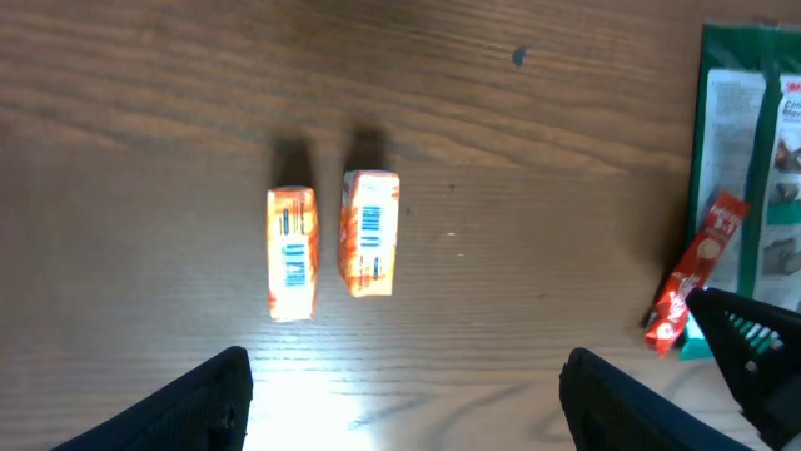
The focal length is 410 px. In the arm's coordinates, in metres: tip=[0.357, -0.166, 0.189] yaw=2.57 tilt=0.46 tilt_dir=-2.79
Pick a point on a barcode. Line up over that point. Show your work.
Barcode: pixel (371, 212)
Spot straight below the gripper: (320, 250)
Gap right in the picture ≈ 0.024 m
Gap up in the picture ≈ 0.029 m
Picture right, in the arm's axes = (cos(yaw), sin(yaw)) = (cos(2.57), sin(2.57)) = (-0.841, 0.541)
Picture up, in the arm's axes = (-sin(yaw), cos(yaw)) = (-0.541, -0.841)
Move = gap right × picture right + gap up × picture up = 0.024 × (-0.841, 0.541) + 0.029 × (-0.541, -0.841) = (-0.036, -0.011) m
Target = tip + move = (0.357, -0.166) + (-0.036, -0.011) = (0.321, -0.177) m
Length of the move = √((-0.036)² + (-0.011)²) = 0.038 m
Lined up before the move (within 0.02 m)? 0.038 ≥ 0.02, so no
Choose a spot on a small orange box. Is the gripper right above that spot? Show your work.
Small orange box: pixel (293, 226)
Spot straight below the gripper: (320, 250)
Gap right in the picture ≈ -0.019 m
Gap up in the picture ≈ 0.021 m
Picture right, in the arm's axes = (cos(yaw), sin(yaw)) = (cos(2.57), sin(2.57)) = (-0.841, 0.541)
Picture up, in the arm's axes = (-sin(yaw), cos(yaw)) = (-0.541, -0.841)
Move = gap right × picture right + gap up × picture up = -0.019 × (-0.841, 0.541) + 0.021 × (-0.541, -0.841) = (0.005, -0.028) m
Target = tip + move = (0.357, -0.166) + (0.005, -0.028) = (0.362, -0.194) m
Length of the move = √(0.005² + (-0.028)²) = 0.028 m
Lined up (within 0.02 m)? 0.028 ≥ 0.02, so no
